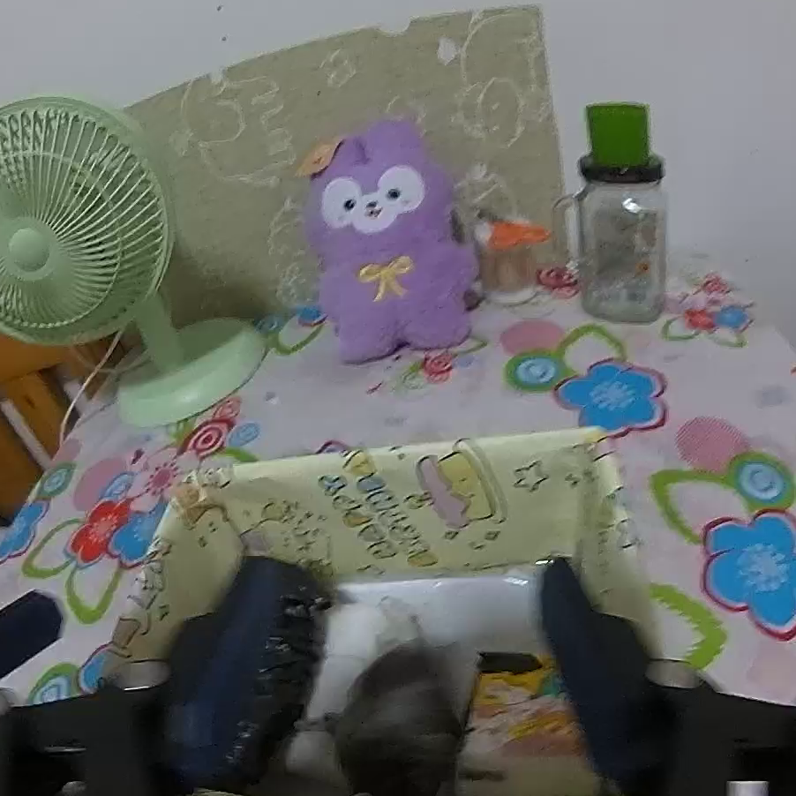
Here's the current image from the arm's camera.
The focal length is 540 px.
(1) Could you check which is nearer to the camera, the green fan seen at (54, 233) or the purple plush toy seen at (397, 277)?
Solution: green fan
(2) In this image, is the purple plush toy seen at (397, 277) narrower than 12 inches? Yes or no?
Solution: yes
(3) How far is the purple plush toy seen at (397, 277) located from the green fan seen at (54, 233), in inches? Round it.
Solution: 11
